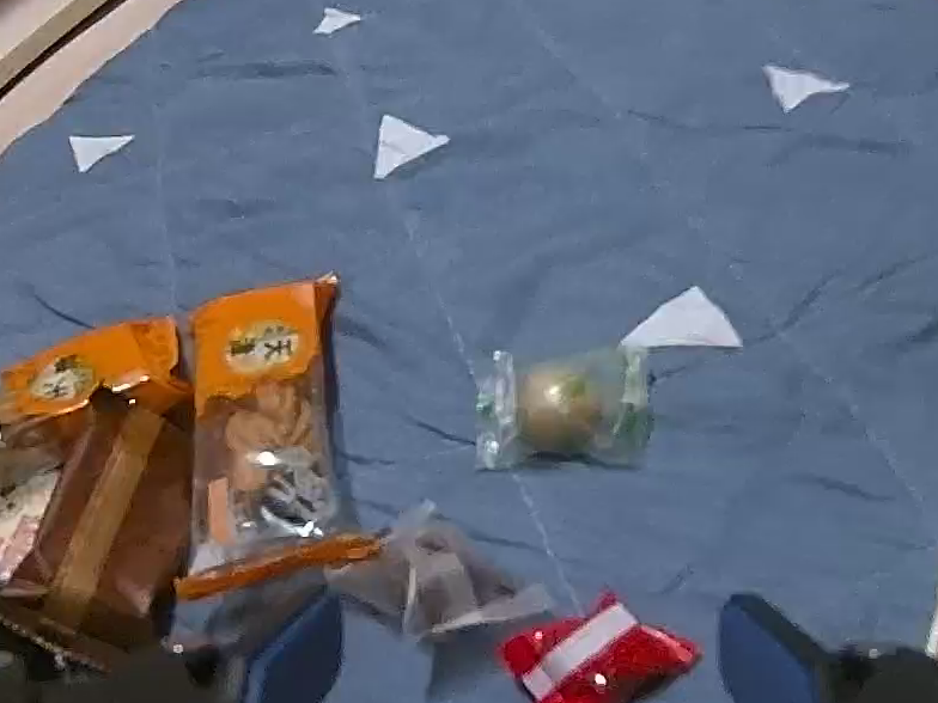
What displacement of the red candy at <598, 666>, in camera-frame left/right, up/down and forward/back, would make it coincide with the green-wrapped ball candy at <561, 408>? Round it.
left: 1 centimeter, up: 7 centimeters, forward: 6 centimeters

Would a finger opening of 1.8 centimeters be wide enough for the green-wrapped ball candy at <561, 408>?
no

